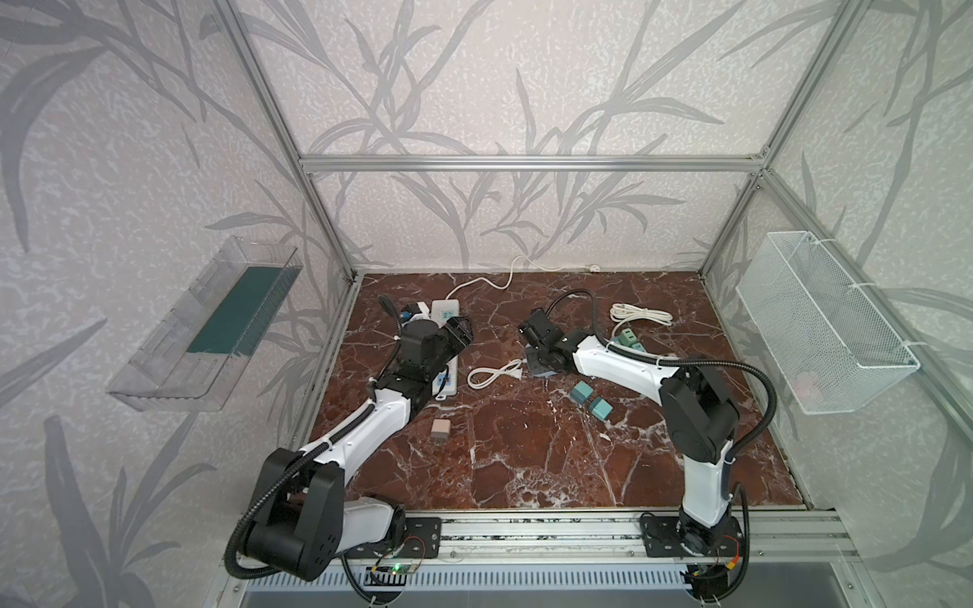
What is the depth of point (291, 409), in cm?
97.2
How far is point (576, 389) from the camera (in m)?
0.95
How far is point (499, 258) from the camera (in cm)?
125.8
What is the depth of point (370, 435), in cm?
52.3
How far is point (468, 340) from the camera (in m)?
0.79
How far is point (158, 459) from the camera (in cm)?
60.7
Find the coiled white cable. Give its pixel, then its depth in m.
(619, 313), 1.112 m
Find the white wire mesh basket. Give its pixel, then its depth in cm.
(832, 361), 77.3 cm
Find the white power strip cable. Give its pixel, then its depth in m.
(593, 268), 1.258 m
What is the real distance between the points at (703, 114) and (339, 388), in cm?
114.2
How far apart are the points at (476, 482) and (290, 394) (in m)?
0.54
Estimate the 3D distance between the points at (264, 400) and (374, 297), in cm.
42.4
